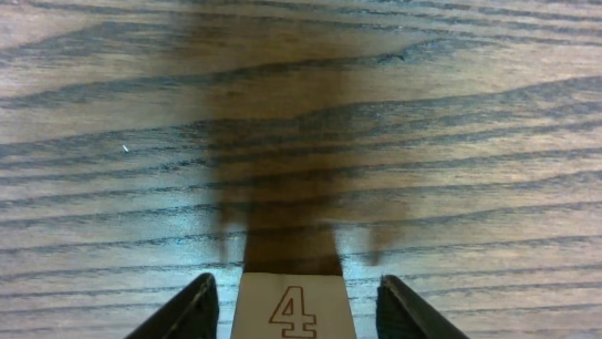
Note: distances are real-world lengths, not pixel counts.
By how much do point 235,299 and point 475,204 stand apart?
0.076m

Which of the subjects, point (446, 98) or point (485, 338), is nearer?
point (446, 98)

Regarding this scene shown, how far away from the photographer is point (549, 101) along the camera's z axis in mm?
89

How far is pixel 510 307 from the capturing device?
4.54 inches

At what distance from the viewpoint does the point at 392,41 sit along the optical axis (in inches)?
3.26

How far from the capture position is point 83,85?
0.085 metres

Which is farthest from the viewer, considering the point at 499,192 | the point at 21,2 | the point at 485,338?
the point at 485,338

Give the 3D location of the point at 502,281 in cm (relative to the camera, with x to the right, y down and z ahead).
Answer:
(6.2, 3.5, 11.1)

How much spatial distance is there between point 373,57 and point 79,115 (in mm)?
73

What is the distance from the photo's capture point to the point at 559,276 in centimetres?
11.1

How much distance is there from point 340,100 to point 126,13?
53mm

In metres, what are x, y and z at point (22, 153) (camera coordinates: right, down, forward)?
(-0.072, -0.004, 0.091)

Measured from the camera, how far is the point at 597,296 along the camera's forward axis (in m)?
0.114

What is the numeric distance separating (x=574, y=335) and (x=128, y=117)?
15.4 cm

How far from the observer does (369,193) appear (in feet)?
0.322

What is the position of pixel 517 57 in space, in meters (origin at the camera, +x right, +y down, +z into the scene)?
(0.051, -0.027, 0.085)

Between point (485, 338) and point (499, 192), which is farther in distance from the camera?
point (485, 338)

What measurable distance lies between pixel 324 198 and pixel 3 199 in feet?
0.288

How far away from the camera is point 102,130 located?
0.293 ft

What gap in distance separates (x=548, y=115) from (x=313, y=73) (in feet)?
0.199

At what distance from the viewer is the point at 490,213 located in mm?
102

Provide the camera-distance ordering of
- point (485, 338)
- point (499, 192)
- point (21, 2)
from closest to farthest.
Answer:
point (21, 2) < point (499, 192) < point (485, 338)

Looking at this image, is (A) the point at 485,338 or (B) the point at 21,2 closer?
(B) the point at 21,2
